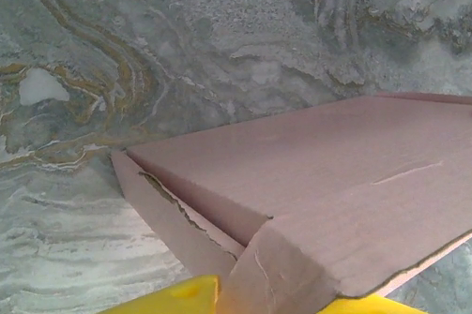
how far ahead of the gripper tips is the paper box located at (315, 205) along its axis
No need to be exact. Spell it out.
One centimetre.
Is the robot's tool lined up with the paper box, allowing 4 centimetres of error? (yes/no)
Yes.
